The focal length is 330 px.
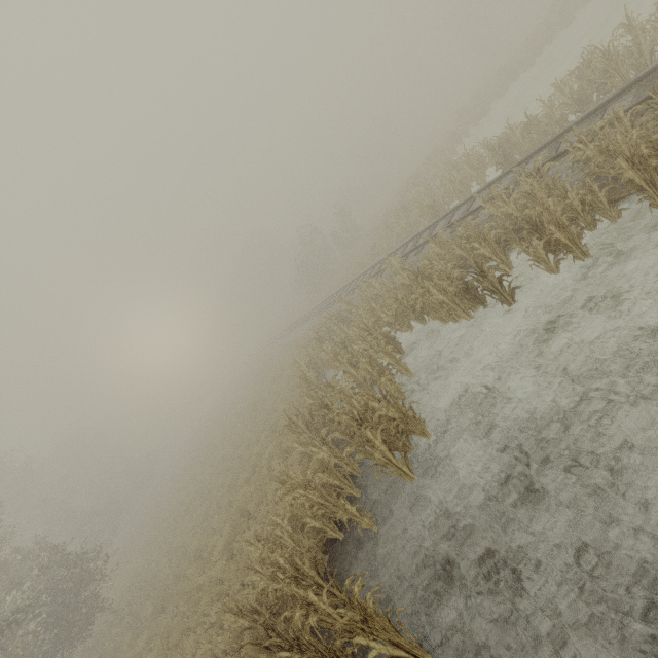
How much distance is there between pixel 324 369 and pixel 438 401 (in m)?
10.8

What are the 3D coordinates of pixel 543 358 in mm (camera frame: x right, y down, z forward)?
(4357, 596, 6688)

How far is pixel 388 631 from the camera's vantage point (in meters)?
4.46

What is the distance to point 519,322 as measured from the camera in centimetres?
800

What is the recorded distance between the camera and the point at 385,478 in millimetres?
8117

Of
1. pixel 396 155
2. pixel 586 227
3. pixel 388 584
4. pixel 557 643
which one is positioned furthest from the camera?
pixel 396 155

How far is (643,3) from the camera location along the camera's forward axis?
16.6 meters

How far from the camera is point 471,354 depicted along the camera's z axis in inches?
342

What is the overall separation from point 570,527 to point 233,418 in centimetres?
2948

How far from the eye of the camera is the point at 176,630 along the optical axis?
34.8 ft

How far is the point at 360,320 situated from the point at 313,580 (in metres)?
8.88

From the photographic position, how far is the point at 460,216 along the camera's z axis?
14.0m

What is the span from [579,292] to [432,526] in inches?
226

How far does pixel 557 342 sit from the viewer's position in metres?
6.66

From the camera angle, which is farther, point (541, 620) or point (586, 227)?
point (586, 227)

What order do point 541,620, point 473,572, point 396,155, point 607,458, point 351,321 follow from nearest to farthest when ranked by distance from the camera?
point 541,620 → point 607,458 → point 473,572 → point 351,321 → point 396,155

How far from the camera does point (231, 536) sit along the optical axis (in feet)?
43.4

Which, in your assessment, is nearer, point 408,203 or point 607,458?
point 607,458

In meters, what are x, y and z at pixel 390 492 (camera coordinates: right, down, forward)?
(1.42, 3.81, 7.64)

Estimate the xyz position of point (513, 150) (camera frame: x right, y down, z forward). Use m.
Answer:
(8.45, -8.17, 15.07)

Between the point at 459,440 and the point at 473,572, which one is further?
the point at 459,440
